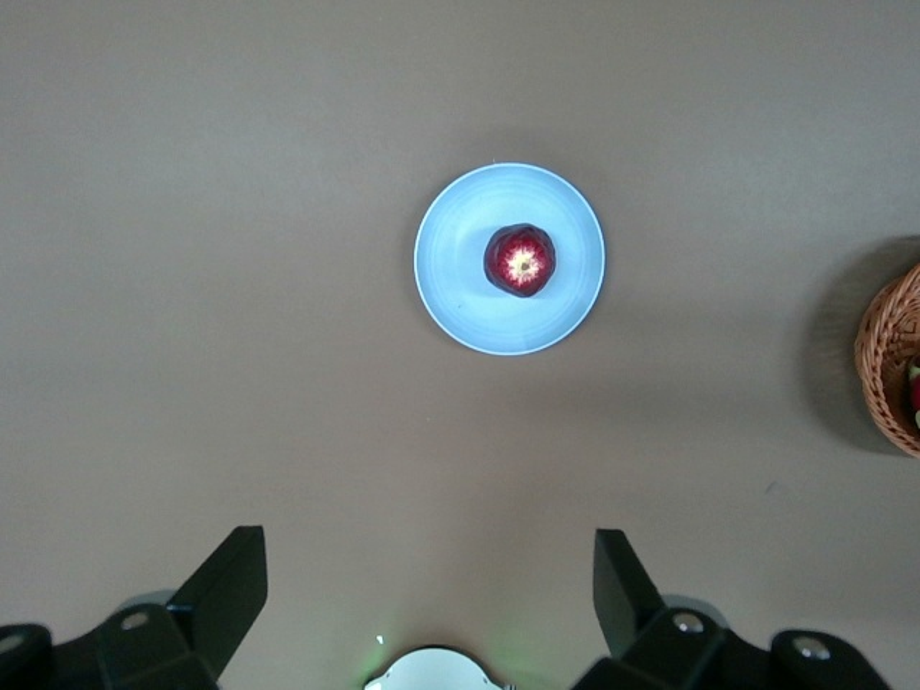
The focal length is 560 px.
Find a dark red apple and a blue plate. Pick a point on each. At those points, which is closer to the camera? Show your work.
Dark red apple: pixel (519, 262), depth ≈ 52.4 cm
Blue plate: pixel (493, 322), depth ≈ 61.3 cm
Depths: 52.4 < 61.3
Closer to the camera: dark red apple
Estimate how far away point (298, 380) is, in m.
0.644
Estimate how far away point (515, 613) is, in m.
0.706
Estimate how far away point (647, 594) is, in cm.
11.6
